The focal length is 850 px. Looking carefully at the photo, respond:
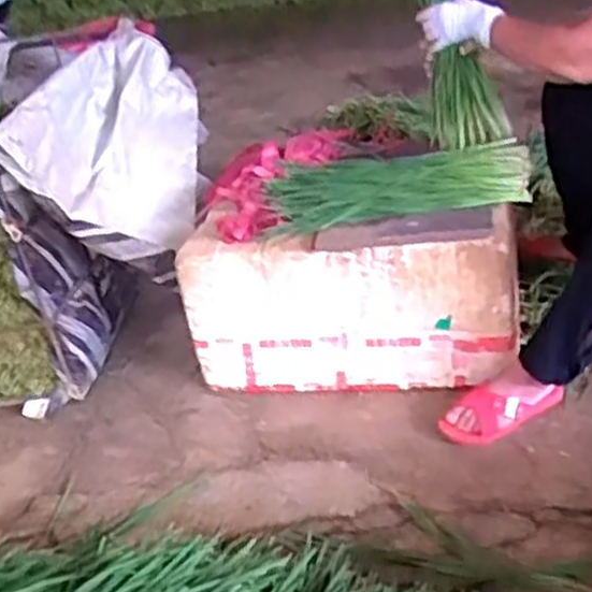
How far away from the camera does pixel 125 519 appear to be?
4.523 feet

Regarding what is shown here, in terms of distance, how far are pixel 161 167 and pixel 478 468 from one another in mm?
872

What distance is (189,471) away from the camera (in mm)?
1457

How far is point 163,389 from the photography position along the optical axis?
167.5 centimetres

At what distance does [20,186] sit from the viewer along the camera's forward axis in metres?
1.368

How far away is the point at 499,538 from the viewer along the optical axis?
1.191 meters

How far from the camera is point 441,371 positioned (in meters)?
1.507

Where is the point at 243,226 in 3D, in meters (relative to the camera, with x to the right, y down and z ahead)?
(-0.090, -0.121, 1.473)

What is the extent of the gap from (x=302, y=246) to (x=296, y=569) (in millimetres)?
552

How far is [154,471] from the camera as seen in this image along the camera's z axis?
4.821 ft

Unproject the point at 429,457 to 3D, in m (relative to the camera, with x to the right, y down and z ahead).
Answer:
(0.217, 0.262, 1.378)

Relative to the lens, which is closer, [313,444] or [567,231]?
[313,444]

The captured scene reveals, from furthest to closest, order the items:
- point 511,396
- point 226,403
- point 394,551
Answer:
point 226,403 → point 511,396 → point 394,551

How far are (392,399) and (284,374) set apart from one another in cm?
20.5

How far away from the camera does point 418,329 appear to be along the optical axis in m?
1.463

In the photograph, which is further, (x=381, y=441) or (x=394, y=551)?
(x=381, y=441)

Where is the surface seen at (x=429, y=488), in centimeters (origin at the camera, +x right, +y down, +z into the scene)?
(20.8, 30.0, 132.0)

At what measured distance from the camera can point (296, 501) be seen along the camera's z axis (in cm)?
133.2

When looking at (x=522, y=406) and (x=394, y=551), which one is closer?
(x=394, y=551)

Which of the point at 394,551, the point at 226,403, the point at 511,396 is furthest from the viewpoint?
the point at 226,403

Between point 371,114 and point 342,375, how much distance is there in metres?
0.706

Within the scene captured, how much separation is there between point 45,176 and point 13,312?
278 mm

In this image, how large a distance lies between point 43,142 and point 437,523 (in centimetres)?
89.3
